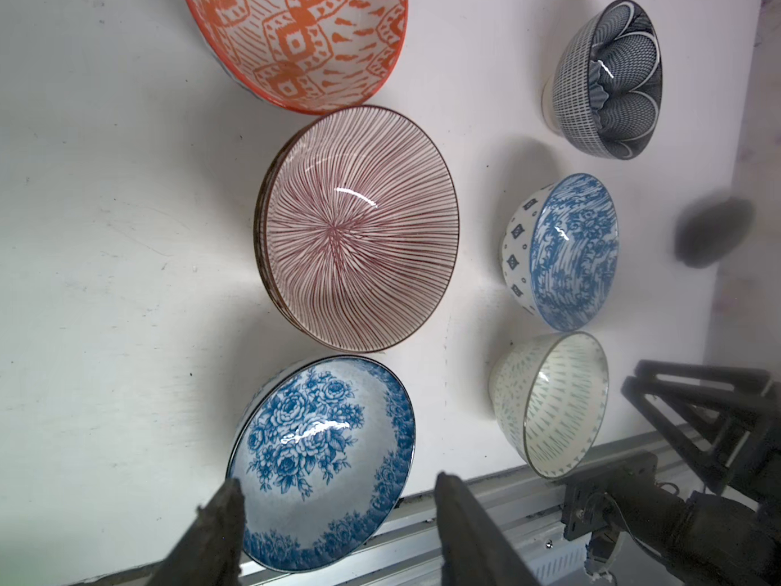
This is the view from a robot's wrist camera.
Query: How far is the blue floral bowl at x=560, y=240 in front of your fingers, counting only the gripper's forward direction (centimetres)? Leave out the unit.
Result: 26.7
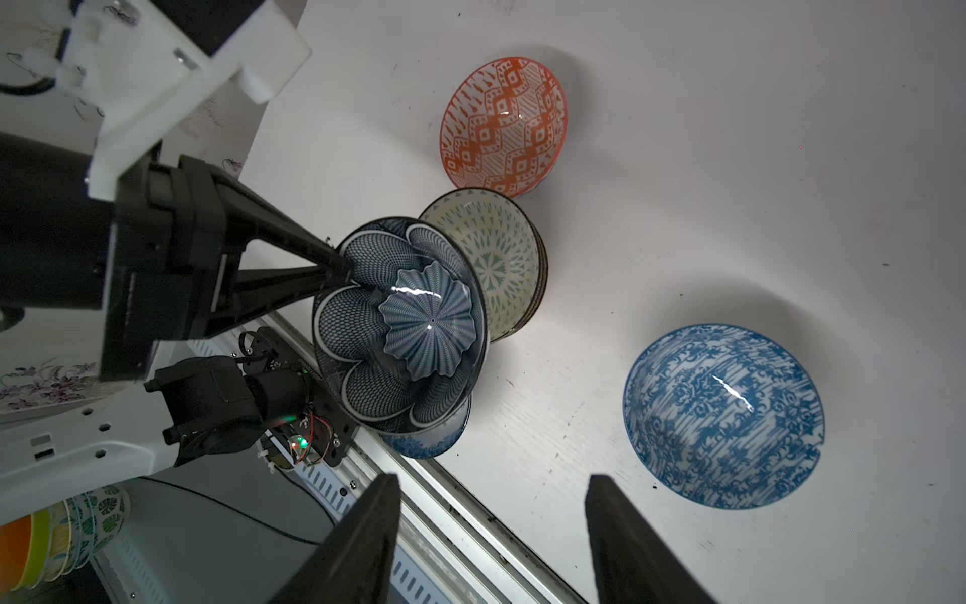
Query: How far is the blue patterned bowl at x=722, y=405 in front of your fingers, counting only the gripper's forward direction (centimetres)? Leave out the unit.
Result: 14.4
